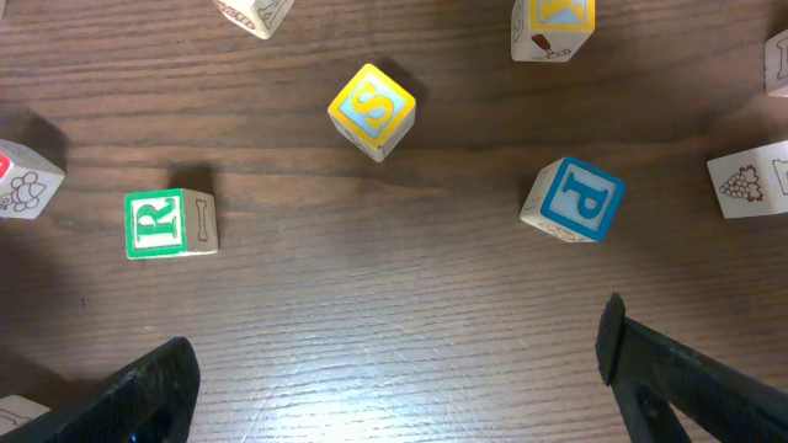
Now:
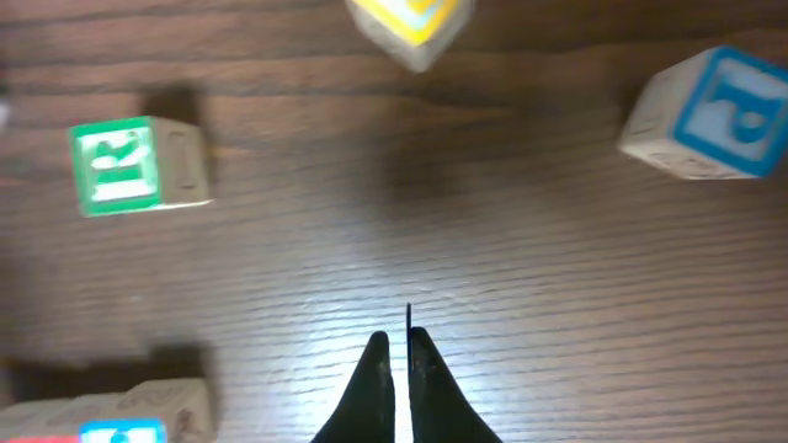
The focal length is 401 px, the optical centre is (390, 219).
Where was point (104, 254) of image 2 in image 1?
[127, 291]
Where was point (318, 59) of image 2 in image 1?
[306, 150]
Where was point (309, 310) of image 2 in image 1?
[290, 338]
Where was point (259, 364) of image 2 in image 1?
[246, 384]
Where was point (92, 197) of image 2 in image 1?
[136, 245]
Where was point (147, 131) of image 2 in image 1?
[180, 198]
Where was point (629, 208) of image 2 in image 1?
[529, 262]
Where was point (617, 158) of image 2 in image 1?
[519, 225]
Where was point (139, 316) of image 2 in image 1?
[150, 343]
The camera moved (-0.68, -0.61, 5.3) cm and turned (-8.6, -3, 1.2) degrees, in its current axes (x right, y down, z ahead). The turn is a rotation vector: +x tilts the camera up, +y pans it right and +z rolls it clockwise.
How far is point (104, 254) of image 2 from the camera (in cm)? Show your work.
Same point in image 1: (127, 291)
Lens distortion: small
With the camera's turn undone = (127, 291) rotated by (8.6, 3, -1.2) degrees = (161, 234)
Disparity in x = 161 - 104 = 57 px
Pixels from centre = 161 - 390 = -229 px
Depth = (focal length · move right - pixels from centre · move ahead) / disparity = (401 · (-0.68) - (-229) · 5.3) / 57 = (-272.68 - (-1213.7)) / 57 = 941.02 / 57 = 16.5 cm
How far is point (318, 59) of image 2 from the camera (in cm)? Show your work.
Same point in image 1: (306, 150)
Lens distortion: small
With the camera's turn undone = (306, 150) rotated by (8.6, 3, -1.2) degrees = (323, 89)
Disparity in y = 89 - 59 = 30 px
Pixels from centre = 89 - 219 = -130 px
Depth = (focal length · move down - pixels from centre · move ahead) / disparity = (401 · (-0.61) - (-130) · 5.3) / 30 = (-244.61 - (-689)) / 30 = 444.39 / 30 = 14.8 cm
